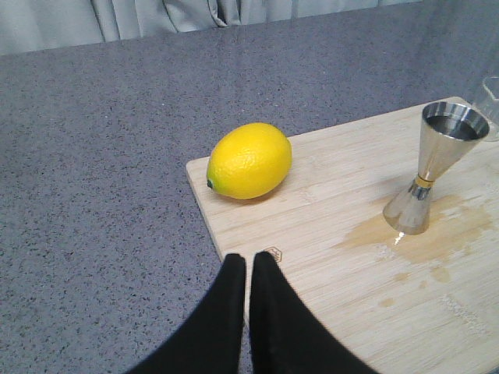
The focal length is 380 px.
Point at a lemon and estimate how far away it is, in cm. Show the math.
Position in the image: (249, 160)
Endpoints: (209, 160), (291, 160)
Span in the image = 291 − 209 = 82 px
True span ≈ 7.6 cm
Depth = focal length × true span / span in the image = 380 × 7.6 / 82 = 35.2 cm
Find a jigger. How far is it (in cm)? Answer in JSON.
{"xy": [437, 167], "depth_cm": 30.0}
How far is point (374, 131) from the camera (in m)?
0.456
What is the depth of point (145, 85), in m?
0.538
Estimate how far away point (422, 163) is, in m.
0.307
